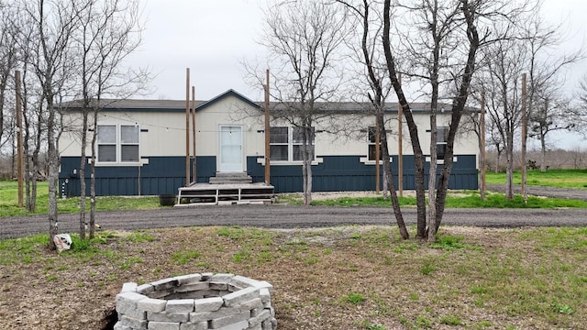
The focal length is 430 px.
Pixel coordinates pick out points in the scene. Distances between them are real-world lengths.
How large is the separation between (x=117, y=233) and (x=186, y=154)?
26.8 ft

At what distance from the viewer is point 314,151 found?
18.1 metres

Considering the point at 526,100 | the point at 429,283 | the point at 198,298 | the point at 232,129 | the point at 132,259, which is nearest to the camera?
the point at 198,298

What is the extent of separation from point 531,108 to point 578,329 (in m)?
11.2

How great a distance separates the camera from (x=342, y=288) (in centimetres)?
548

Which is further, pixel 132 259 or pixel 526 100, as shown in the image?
pixel 526 100

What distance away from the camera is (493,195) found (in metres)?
15.8

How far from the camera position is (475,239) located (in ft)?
26.2

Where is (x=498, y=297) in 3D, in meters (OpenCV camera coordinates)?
(2.46, 1.59, 5.15)

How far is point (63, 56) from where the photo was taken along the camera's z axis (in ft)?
23.7

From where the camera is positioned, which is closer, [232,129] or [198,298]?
[198,298]

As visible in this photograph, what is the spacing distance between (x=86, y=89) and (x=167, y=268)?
3434 mm

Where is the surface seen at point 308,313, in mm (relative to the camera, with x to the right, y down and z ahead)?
(169, 1659, 4812)

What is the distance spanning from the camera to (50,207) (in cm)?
697

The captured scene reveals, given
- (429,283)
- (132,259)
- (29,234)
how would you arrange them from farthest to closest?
(29,234) > (132,259) > (429,283)

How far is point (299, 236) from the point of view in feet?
27.9

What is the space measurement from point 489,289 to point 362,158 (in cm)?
1311

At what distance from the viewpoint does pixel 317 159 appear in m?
18.1

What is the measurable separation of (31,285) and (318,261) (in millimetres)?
3883

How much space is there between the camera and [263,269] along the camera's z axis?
20.4 ft

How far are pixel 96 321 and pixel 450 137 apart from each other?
6.30 meters

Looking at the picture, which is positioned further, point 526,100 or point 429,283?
point 526,100

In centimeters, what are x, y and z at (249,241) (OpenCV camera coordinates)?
(-79, 139, 782)
